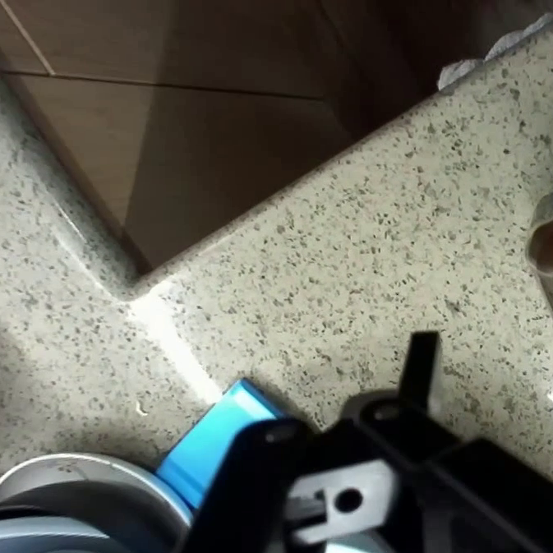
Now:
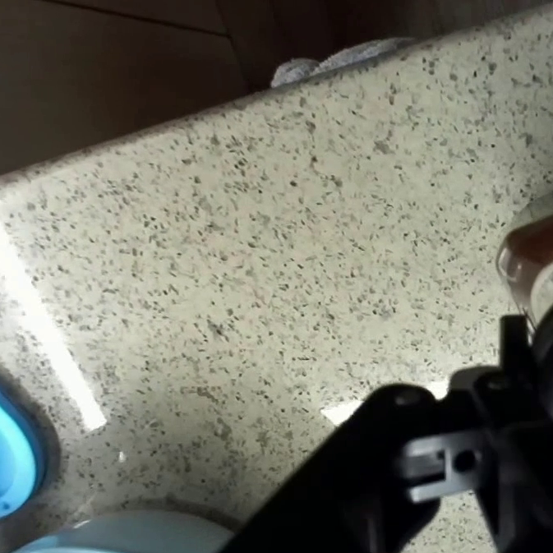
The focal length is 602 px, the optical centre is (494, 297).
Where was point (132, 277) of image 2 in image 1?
[374, 274]
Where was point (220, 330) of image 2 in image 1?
[457, 307]
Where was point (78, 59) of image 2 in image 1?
[230, 134]
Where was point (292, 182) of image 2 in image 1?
[505, 151]
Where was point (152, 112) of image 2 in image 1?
[290, 172]
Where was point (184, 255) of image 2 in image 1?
[417, 243]
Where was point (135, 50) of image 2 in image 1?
[264, 121]
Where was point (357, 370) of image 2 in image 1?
out of view
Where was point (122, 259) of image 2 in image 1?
[362, 259]
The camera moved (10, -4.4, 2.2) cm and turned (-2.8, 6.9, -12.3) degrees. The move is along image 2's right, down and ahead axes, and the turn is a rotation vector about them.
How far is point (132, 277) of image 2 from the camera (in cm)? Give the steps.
In image 1: (374, 274)
Lens distortion: small
Corrected for the turn = (374, 274) rotated by (2.8, -6.9, 12.3) degrees = (308, 210)
Disparity in x = 308 - 132 = 176 px
Pixels from centre = 308 - 494 = -186 px
Depth = (focal length * move right - pixels from centre * move ahead) / disparity = (602 * 10 - (-186) * 2.2) / 176 = (6020 - (-409.2)) / 176 = 6429.2 / 176 = 36.5 cm
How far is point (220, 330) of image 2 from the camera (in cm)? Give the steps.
In image 1: (457, 307)
Lens distortion: small
Corrected for the turn = (457, 307) rotated by (2.8, -6.9, 12.3) degrees = (386, 262)
Disparity in x = 386 - 220 = 166 px
Pixels from centre = 386 - 494 = -108 px
Depth = (focal length * move right - pixels from centre * move ahead) / disparity = (602 * 10 - (-108) * 2.2) / 166 = (6020 - (-237.6)) / 166 = 6257.6 / 166 = 37.7 cm
